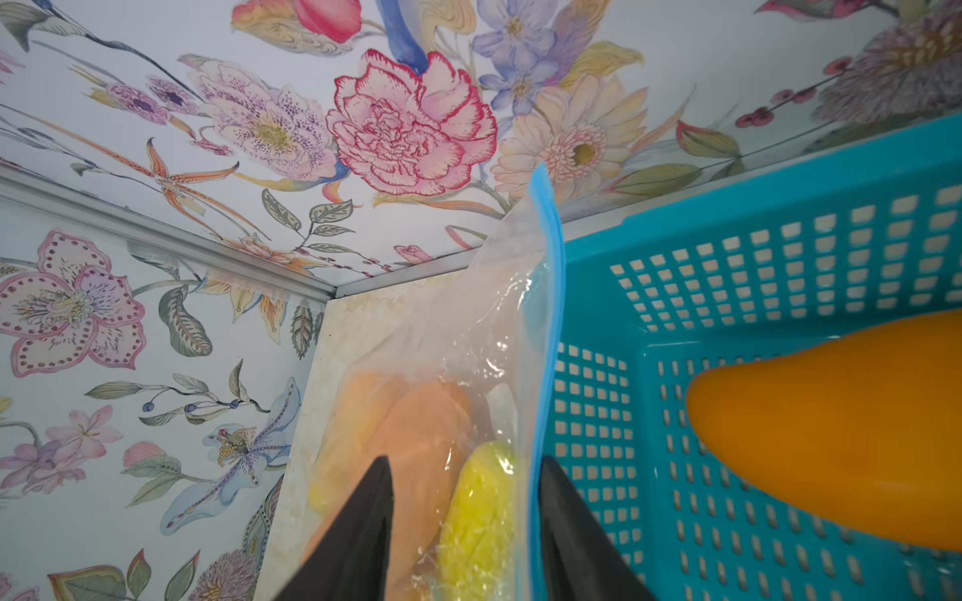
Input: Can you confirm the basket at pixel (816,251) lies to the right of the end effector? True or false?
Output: True.
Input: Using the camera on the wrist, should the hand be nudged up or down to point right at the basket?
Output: up
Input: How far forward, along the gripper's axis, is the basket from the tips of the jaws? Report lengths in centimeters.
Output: 7.9
